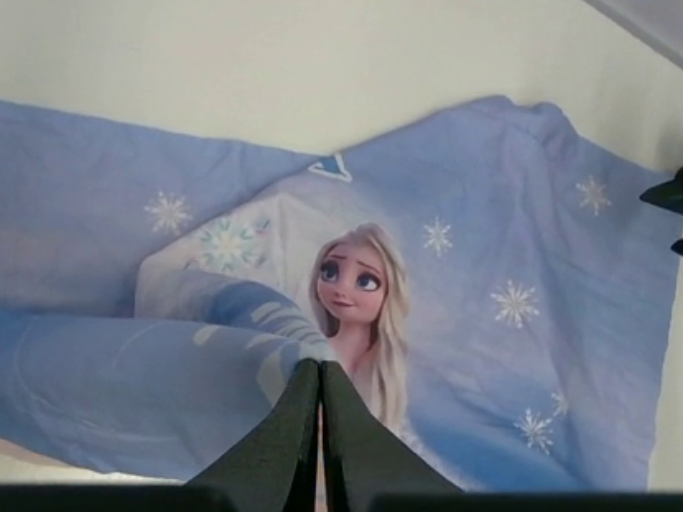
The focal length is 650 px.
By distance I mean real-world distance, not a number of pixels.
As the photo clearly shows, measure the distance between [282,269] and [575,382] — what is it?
301 millimetres

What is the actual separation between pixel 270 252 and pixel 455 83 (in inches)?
10.12

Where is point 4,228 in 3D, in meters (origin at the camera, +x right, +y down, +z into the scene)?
(-0.229, -0.019, 0.436)

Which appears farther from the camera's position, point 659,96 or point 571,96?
point 659,96

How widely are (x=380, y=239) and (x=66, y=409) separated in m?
0.33

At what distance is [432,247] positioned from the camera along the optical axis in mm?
560

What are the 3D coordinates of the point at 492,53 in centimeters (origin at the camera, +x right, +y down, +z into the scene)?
(14.8, -19.7, 64.7)

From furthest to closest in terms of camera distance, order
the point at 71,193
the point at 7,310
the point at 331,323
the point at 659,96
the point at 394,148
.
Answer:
1. the point at 659,96
2. the point at 394,148
3. the point at 331,323
4. the point at 71,193
5. the point at 7,310

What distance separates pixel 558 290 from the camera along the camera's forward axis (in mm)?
608

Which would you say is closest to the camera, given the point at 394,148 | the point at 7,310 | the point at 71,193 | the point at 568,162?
the point at 7,310

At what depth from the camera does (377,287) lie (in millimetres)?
529

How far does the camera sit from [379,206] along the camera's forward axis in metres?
0.55

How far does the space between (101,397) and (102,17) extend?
356mm

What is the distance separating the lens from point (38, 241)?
0.44m

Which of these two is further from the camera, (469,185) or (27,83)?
(469,185)

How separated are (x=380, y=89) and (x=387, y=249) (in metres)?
0.15

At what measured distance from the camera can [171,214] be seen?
48.2cm

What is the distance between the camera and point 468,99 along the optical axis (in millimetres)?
621

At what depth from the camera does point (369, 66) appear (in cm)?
58.3

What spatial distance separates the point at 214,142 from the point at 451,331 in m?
0.24

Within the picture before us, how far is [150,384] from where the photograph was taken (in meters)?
0.23

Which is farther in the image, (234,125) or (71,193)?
(234,125)

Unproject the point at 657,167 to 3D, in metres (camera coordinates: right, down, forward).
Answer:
(0.344, -0.096, 0.712)
